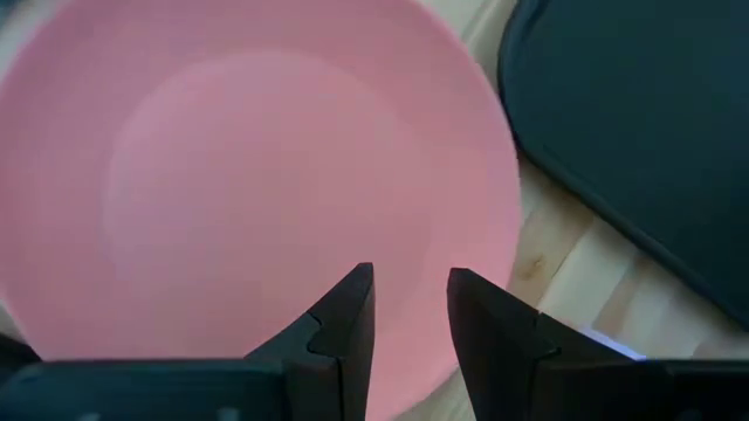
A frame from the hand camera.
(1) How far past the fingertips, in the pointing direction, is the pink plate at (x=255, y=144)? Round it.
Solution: The gripper's remaining advance to be level with the pink plate at (x=255, y=144) is 11 cm.
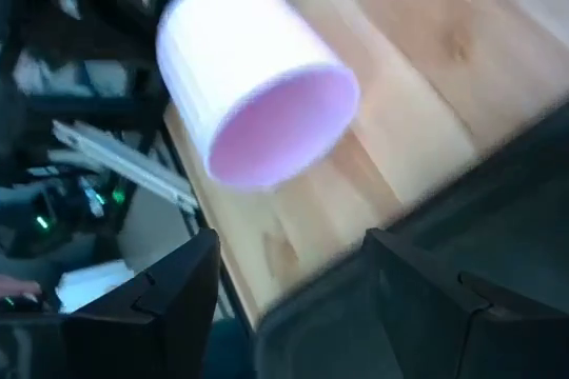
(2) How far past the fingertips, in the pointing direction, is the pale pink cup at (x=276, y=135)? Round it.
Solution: The gripper's remaining advance to be level with the pale pink cup at (x=276, y=135) is 10 cm.
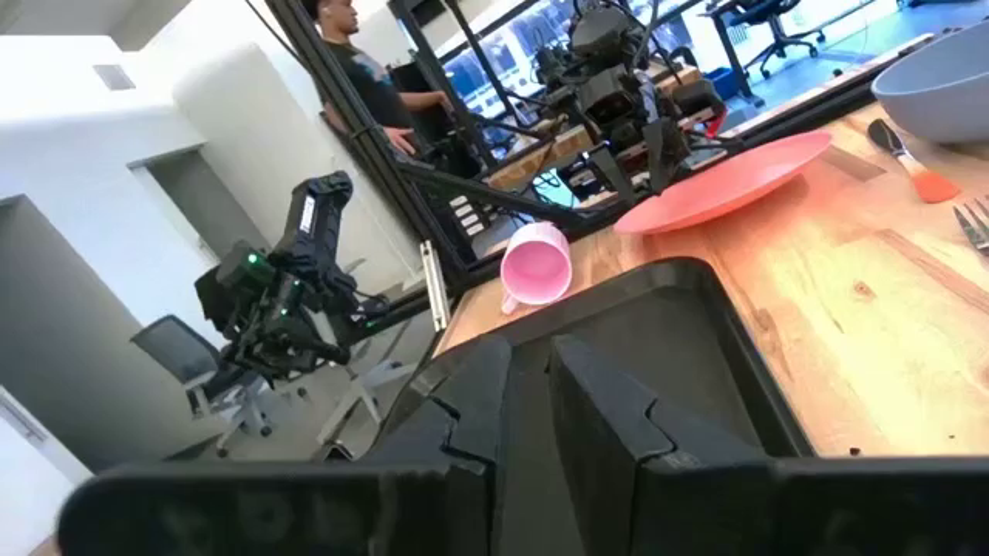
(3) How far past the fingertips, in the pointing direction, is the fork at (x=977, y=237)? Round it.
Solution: The gripper's remaining advance to be level with the fork at (x=977, y=237) is 23 cm.
